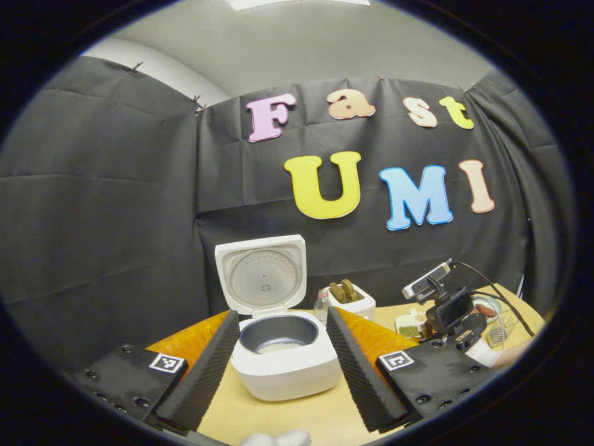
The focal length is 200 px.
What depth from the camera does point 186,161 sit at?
37.30 inches

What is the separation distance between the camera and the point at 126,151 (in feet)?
1.86

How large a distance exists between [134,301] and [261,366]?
0.62 meters

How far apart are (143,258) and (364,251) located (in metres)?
0.97

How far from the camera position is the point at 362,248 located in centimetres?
85.7

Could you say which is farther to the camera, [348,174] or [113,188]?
[348,174]

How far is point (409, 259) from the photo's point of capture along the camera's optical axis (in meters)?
0.81

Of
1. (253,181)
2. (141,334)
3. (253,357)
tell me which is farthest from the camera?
(253,181)

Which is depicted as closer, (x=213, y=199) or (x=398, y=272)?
(x=398, y=272)

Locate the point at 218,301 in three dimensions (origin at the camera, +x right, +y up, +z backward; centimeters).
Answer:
(-43.3, -50.7, -96.8)

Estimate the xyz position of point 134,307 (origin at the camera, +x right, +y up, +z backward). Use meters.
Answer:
(-0.637, -0.384, -0.515)

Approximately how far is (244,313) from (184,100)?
56.60 inches

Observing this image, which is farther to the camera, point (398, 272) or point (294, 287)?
point (398, 272)

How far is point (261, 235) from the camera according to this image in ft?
3.10

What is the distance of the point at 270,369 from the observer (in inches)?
11.00

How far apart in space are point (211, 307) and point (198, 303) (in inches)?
5.68

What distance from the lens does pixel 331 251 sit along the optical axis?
2.902ft

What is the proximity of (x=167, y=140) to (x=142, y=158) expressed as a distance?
22.0 centimetres

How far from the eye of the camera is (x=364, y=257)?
85.6cm

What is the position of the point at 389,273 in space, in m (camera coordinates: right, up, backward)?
(0.438, -0.264, -0.829)

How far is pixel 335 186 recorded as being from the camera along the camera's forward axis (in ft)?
2.88

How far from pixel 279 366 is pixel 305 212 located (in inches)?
28.10

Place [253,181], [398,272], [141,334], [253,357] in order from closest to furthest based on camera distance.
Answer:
[253,357], [141,334], [398,272], [253,181]
